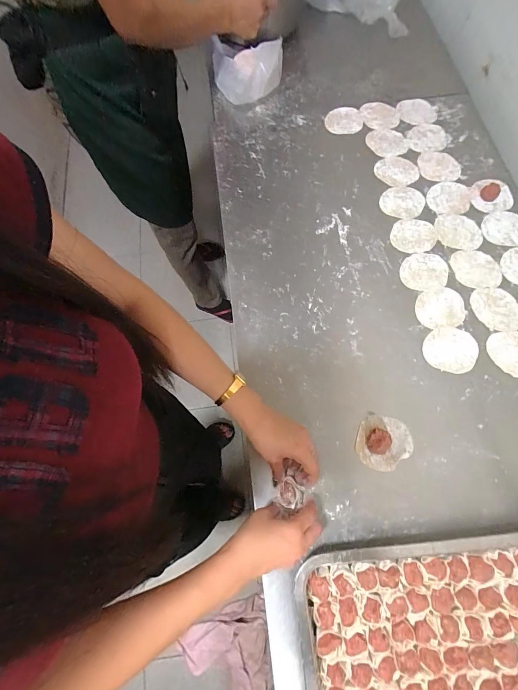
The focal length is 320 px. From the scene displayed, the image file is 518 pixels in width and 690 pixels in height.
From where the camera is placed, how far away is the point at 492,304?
55.4 centimetres

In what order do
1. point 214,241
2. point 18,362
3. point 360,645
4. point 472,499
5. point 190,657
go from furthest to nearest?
point 214,241 → point 190,657 → point 472,499 → point 360,645 → point 18,362

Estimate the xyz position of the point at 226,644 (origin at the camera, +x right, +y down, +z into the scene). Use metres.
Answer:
(-0.105, 0.959, 1.016)

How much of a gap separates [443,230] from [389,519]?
20.51 inches

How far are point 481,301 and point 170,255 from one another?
3.153ft

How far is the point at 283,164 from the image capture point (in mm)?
683

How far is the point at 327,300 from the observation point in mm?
569

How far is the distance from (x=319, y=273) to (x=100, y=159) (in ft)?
2.278

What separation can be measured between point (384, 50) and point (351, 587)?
3.440 feet

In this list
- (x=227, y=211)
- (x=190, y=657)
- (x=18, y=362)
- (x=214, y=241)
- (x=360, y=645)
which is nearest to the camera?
(x=18, y=362)

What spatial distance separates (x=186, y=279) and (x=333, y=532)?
3.343 ft

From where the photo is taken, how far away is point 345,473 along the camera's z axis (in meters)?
0.475

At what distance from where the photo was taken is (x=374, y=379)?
1.702 feet

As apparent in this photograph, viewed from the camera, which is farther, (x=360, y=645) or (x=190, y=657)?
(x=190, y=657)

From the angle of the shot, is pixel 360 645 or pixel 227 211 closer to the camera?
pixel 360 645

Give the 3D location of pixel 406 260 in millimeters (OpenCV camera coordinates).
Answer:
(274, -156, 589)

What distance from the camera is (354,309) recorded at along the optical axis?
1.850 feet

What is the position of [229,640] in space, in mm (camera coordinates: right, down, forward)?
(-96, 948, 1017)

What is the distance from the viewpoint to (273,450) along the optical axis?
425mm

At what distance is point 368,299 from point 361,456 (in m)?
0.270

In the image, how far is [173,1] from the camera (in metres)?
0.708

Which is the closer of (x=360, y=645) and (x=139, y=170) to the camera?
(x=360, y=645)

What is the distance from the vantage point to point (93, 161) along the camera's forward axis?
0.853 m
